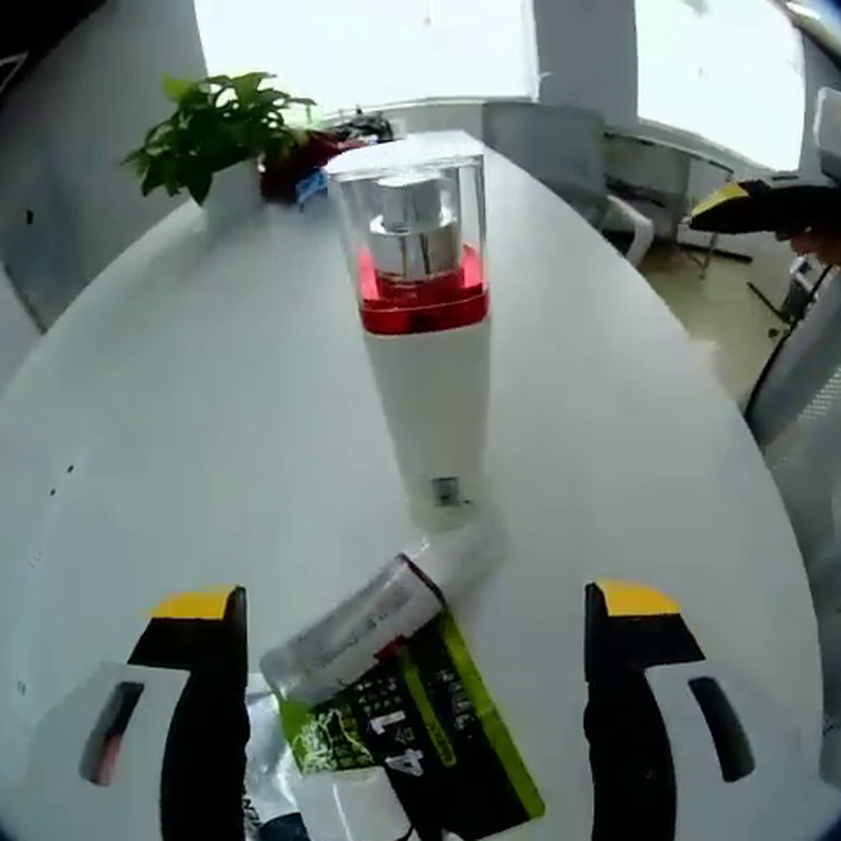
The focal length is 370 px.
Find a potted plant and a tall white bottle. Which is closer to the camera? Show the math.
Potted plant: pixel (188, 153), depth ≈ 43.6 cm
Tall white bottle: pixel (410, 200), depth ≈ 7.7 cm
Comparison: 7.7 < 43.6
Closer to the camera: tall white bottle
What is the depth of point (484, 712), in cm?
12.7
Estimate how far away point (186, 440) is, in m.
0.25
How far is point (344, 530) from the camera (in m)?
0.19
